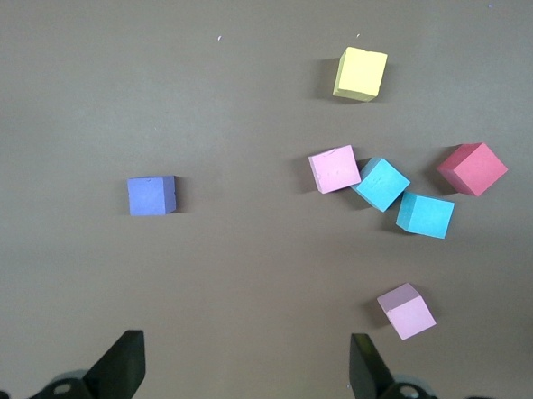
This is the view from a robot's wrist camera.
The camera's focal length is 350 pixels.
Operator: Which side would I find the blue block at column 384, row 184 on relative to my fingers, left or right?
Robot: right
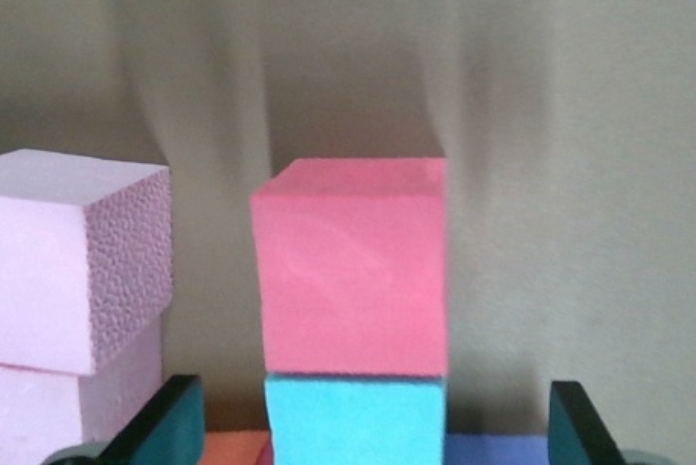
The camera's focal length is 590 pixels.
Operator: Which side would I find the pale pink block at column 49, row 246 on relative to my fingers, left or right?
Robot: left
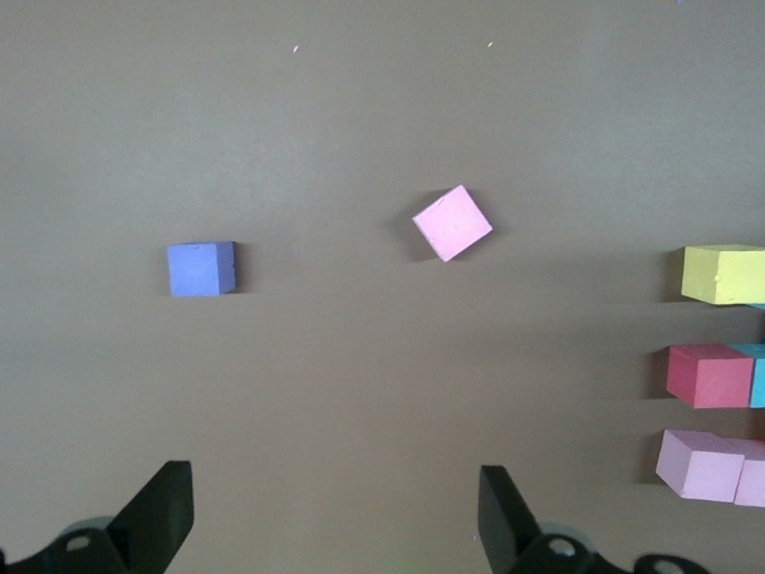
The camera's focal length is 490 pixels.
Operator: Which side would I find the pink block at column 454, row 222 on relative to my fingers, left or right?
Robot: right
